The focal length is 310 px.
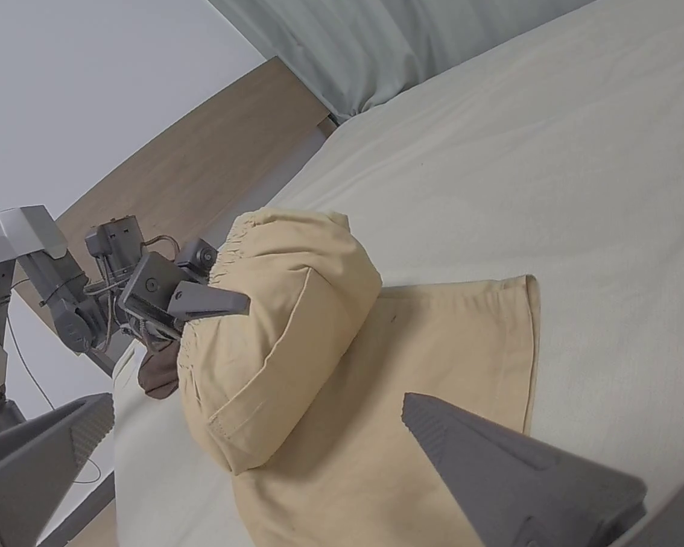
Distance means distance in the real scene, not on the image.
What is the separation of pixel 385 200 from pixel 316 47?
1.070 m

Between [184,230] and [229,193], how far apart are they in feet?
0.757

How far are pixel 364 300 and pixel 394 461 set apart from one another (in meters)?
0.117

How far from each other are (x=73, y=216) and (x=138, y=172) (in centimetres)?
28.2

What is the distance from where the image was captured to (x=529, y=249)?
0.279m

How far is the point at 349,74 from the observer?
1222 mm

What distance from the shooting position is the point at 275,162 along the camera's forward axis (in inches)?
48.96

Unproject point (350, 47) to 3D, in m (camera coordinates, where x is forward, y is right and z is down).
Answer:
(1.116, 0.083, -0.916)

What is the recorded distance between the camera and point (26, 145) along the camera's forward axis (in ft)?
2.223

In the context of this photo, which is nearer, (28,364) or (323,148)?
(28,364)

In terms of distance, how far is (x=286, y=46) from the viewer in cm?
121.3

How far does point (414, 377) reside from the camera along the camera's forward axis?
249mm

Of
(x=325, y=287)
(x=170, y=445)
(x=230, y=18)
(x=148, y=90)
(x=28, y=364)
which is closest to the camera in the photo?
(x=325, y=287)

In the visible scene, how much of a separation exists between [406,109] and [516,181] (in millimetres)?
699

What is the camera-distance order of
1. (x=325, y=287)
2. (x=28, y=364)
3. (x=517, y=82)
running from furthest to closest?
(x=28, y=364) > (x=517, y=82) > (x=325, y=287)

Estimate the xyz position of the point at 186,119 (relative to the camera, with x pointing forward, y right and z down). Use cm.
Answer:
(102.4, -58.3, -60.2)

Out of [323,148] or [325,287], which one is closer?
[325,287]

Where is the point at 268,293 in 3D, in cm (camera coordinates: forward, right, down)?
(19.8, -4.7, 1.3)

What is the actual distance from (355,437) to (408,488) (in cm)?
5.9

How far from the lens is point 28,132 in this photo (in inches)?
26.60

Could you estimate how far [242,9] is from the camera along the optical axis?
108.1 centimetres

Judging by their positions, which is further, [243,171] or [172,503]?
[243,171]

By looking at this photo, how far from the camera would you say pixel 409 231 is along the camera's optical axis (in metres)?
0.431
